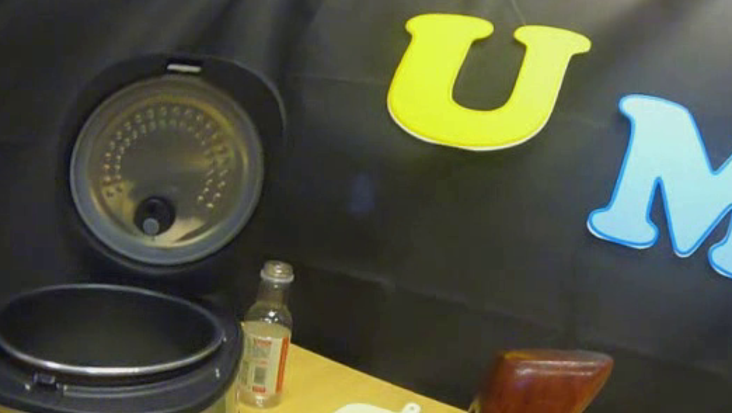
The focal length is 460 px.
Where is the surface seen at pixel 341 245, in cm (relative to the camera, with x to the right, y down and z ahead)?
(-4.4, 7.8, 82.0)

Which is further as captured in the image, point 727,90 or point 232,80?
point 727,90

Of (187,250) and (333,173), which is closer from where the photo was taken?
(187,250)

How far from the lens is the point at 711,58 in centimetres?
66.0

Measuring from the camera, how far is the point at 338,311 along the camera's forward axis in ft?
2.638

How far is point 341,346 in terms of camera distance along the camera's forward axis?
2.600 feet

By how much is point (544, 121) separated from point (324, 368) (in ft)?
1.983

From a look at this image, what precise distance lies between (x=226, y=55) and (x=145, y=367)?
959 mm

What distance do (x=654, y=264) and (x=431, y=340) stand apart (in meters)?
0.414

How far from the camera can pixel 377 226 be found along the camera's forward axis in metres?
0.802

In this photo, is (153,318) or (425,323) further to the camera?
(425,323)

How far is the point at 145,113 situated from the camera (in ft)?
1.266

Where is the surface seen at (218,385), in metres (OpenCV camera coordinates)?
(-0.106, 0.125, 0.271)

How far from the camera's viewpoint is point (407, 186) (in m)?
0.797

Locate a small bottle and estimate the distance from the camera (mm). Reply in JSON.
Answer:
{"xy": [267, 333], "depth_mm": 524}

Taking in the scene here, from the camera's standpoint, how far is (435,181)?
78.1 cm

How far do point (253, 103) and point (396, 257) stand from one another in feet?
1.553

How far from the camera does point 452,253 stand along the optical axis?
74.9 cm
